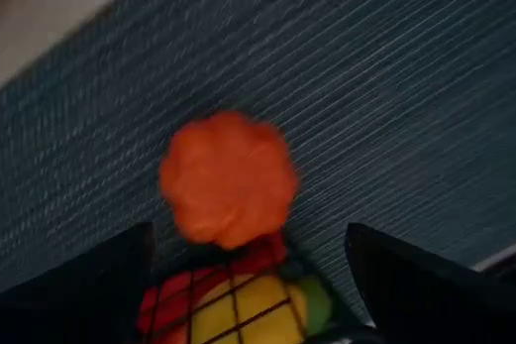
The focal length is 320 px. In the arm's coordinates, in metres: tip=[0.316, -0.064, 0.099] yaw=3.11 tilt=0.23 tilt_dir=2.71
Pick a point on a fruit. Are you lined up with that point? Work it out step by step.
Fruit: at (227, 178)
Where the gripper would land: (219, 171)
Gap right in the picture ≈ 0.004 m
Gap up in the picture ≈ -0.005 m
Picture right, in the arm's axes = (cos(yaw), sin(yaw)) = (cos(3.11), sin(3.11)) = (-1.000, 0.032)
Picture up, in the arm's axes = (-sin(yaw), cos(yaw)) = (-0.032, -1.000)
Move = gap right × picture right + gap up × picture up = 0.004 × (-1.000, 0.032) + (-0.005) × (-0.032, -1.000) = (-0.004, 0.005) m
Target = tip + move = (0.316, -0.064) + (-0.004, 0.005) = (0.312, -0.059) m
Distance to move = √((-0.004)² + 0.005²) = 0.006 m
Lined up (within 0.02 m)? 0.006 < 0.02, so yes
